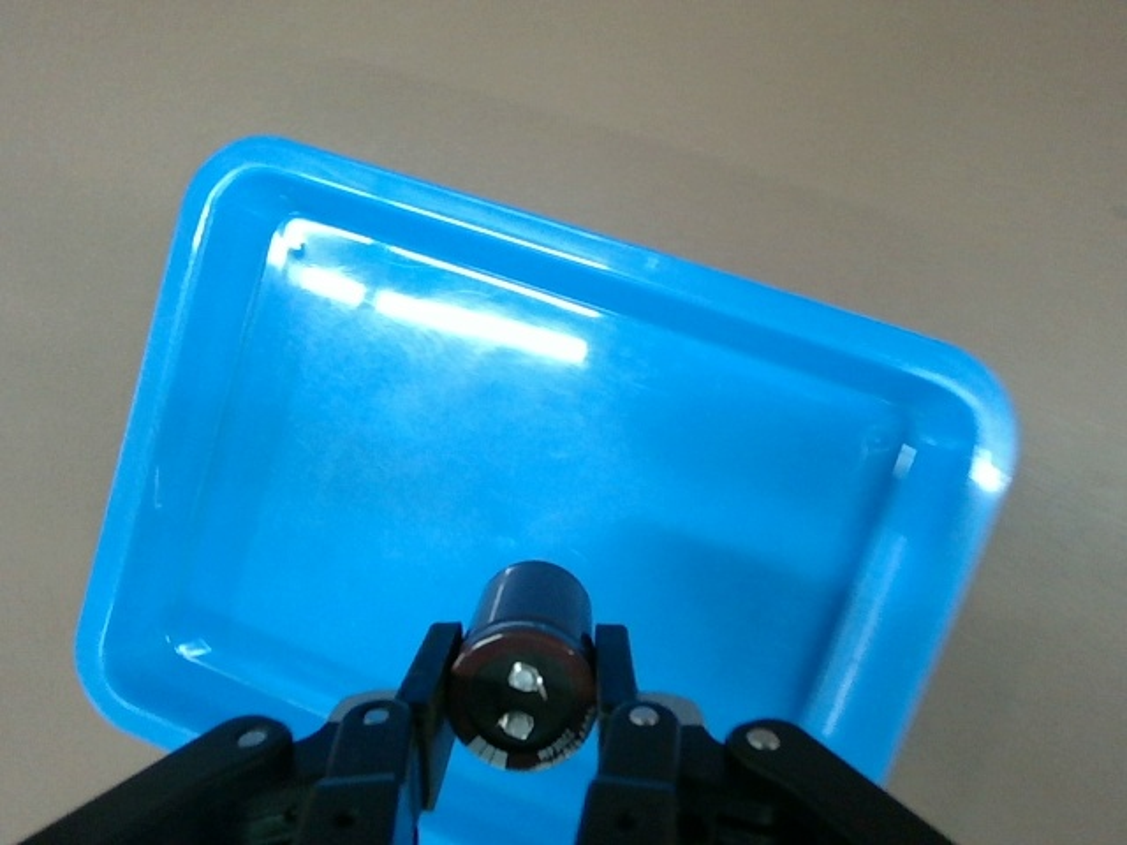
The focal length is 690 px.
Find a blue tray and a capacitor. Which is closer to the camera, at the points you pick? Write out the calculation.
Blue tray: pixel (412, 386), depth ≈ 29.5 cm
Capacitor: pixel (522, 676), depth ≈ 13.2 cm
Comparison: 13.2 < 29.5
Closer to the camera: capacitor
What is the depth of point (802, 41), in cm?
26.6
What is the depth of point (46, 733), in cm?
33.2
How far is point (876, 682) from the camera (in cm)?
25.7
